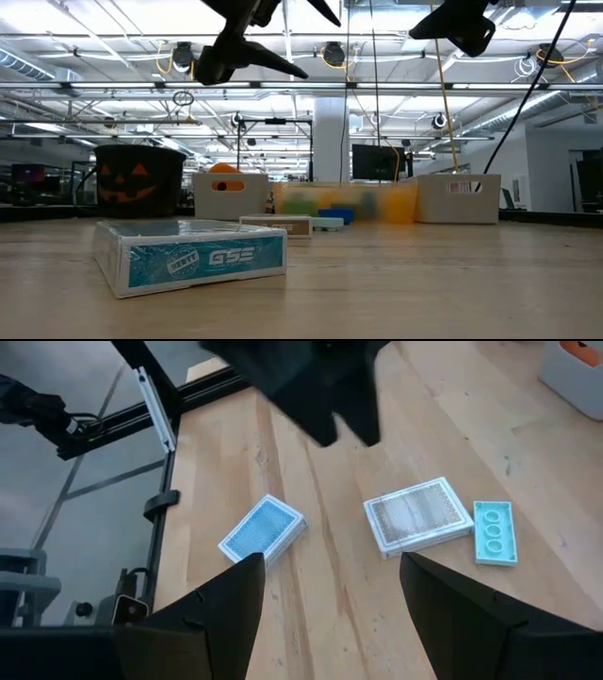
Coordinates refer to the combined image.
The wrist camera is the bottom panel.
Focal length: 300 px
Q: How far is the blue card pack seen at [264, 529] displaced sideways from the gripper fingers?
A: Left 56 mm
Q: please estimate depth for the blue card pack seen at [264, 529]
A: 354 mm
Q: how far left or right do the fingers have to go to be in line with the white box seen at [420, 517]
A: Right 106 mm
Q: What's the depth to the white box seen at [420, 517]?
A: 303 mm
